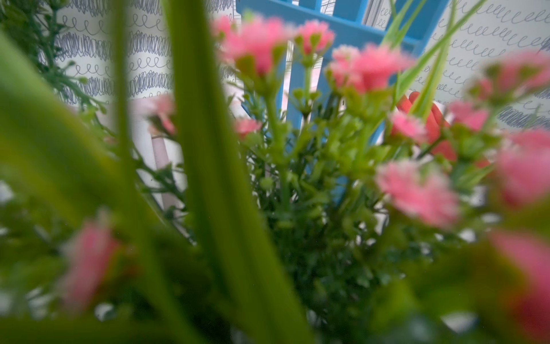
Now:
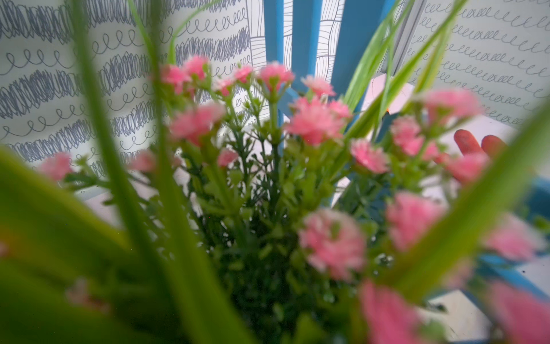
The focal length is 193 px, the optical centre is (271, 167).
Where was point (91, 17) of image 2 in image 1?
out of view
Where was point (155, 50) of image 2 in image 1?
out of view
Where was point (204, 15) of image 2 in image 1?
out of view
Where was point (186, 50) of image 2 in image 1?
out of view
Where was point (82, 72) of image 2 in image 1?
out of view
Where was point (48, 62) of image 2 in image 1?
out of view
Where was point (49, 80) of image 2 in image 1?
out of view
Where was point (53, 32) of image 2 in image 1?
out of view
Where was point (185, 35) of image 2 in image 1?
out of view
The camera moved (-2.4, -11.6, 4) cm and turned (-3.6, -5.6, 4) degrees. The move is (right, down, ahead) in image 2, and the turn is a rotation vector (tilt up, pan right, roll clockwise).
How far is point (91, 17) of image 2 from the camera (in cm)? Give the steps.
Same point in image 1: out of view, so can't triangulate
Depth by eye: about 19.9 cm
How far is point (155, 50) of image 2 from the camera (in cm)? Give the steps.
Same point in image 1: out of view, so can't triangulate
Depth by eye: about 23.9 cm
